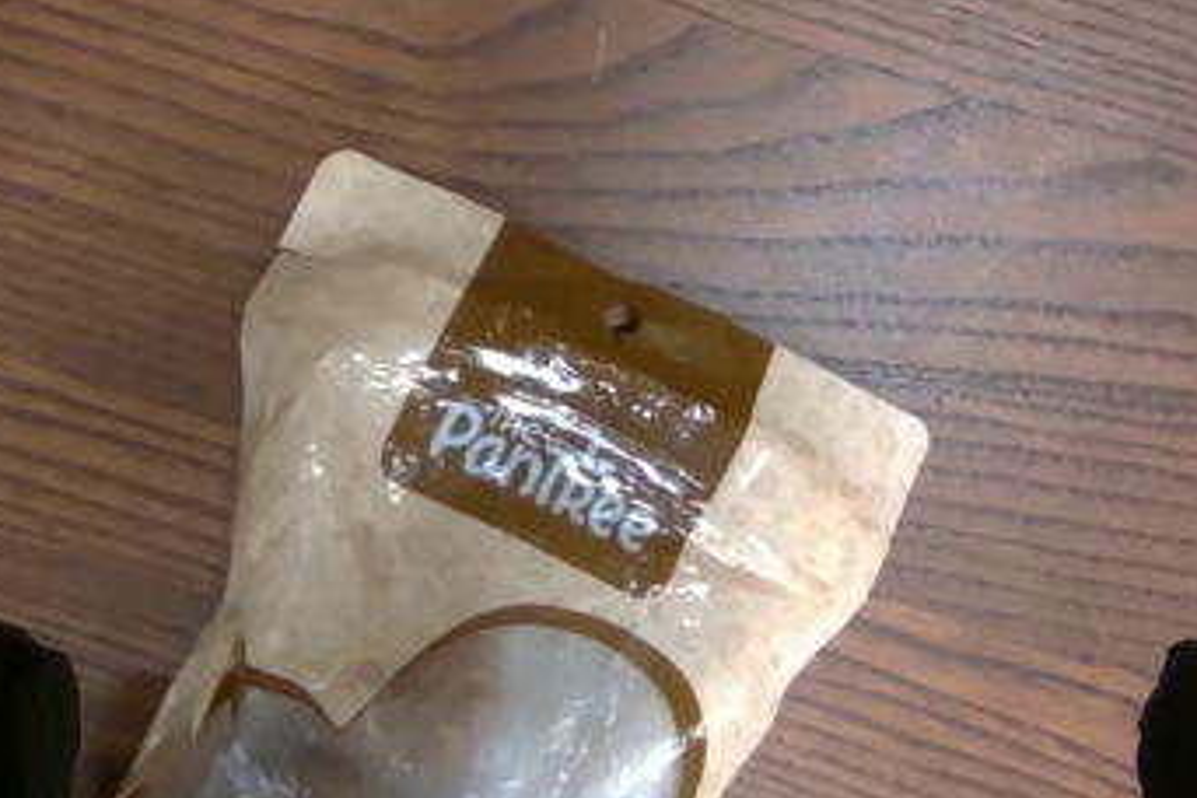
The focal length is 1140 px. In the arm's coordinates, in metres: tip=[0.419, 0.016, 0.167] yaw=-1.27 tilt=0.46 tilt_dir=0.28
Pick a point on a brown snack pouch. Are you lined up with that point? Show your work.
Brown snack pouch: pixel (572, 502)
Going straight down, the gripper lands at: (583, 450)
Gap right in the image ≈ -0.002 m
Gap up in the image ≈ -0.011 m
Image right, in the arm's axes = (cos(yaw), sin(yaw)) = (cos(-1.27), sin(-1.27)) = (0.296, -0.955)
Image up, in the arm's axes = (-sin(yaw), cos(yaw)) = (0.955, 0.296)
Move = gap right * image right + gap up * image up = -0.002 * (0.296, -0.955) + (-0.011) * (0.955, 0.296) = (-0.011, -0.001) m
Target = tip + move = (0.419, 0.016) + (-0.011, -0.001) = (0.408, 0.015) m
Length of the move = sqrt((-0.011)^2 + (-0.001)^2) = 0.011 m
Lined up (within 0.02 m)? 0.011 < 0.02, so yes
